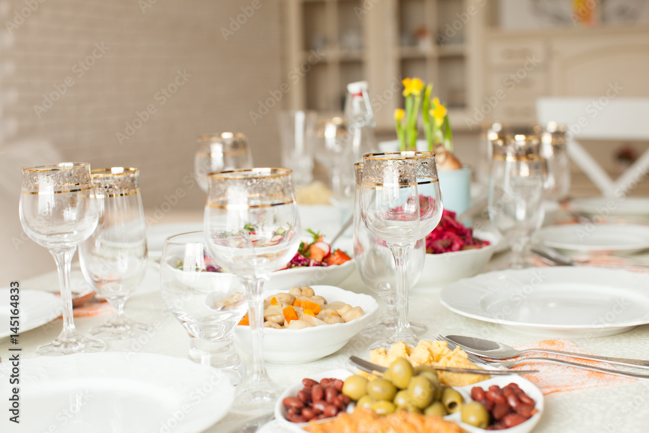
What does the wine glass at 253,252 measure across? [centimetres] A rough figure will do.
7 centimetres.
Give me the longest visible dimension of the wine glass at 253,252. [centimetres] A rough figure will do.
18 centimetres.
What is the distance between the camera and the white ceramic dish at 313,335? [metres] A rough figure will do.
0.83 metres.
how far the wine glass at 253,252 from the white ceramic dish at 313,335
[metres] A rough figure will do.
0.11 metres.
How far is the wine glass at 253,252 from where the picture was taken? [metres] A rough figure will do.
0.76 metres.
